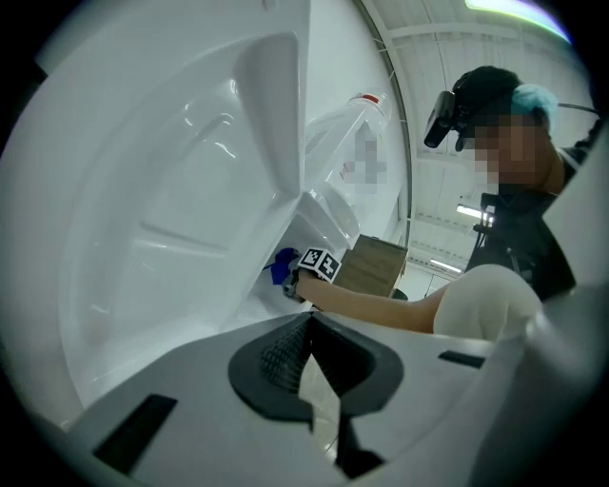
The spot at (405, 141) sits 1.85 meters from the camera.
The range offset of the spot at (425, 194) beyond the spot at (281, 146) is 2.43 meters.
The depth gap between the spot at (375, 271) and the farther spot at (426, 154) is 0.86 meters.
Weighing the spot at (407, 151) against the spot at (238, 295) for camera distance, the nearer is the spot at (238, 295).
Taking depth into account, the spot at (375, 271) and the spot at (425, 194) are 2.99 meters apart.
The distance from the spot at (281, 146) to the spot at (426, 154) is 3.17 meters.
